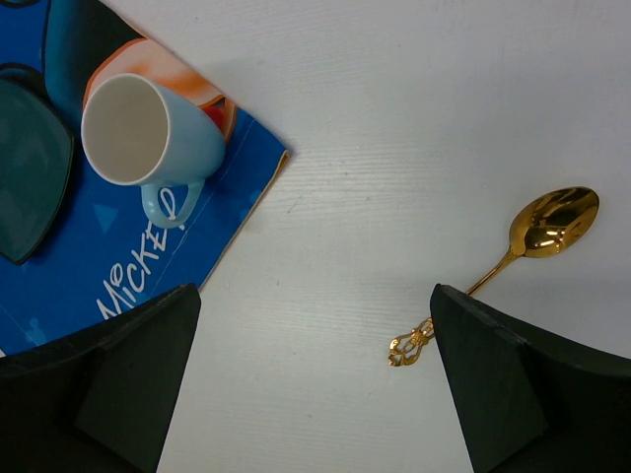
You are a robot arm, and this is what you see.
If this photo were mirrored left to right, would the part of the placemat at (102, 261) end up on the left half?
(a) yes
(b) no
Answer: (b)
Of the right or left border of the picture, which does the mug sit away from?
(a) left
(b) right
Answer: (b)
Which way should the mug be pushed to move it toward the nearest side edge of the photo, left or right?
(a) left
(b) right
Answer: (a)
